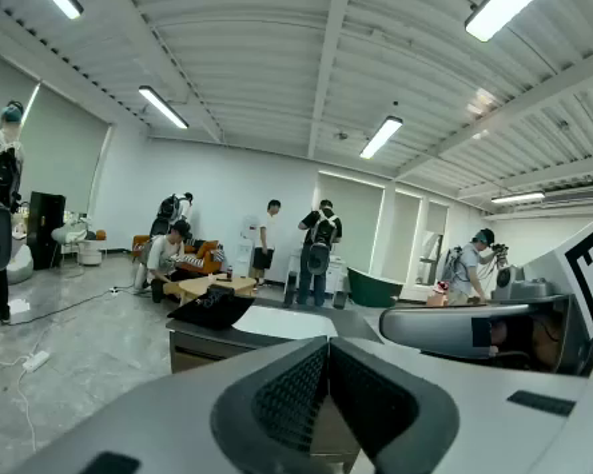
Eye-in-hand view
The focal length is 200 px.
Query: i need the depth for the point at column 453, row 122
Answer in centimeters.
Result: Close to 191.2 centimeters.
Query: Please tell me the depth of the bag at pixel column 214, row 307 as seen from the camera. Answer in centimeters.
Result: I'd estimate 80.4 centimeters.
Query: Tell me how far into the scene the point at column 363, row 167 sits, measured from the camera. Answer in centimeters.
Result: The depth is 401.2 centimeters.
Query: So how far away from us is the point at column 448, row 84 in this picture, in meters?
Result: Somewhere near 1.405 meters.
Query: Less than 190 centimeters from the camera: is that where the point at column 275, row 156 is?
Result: no
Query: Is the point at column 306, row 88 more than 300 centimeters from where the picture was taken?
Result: no
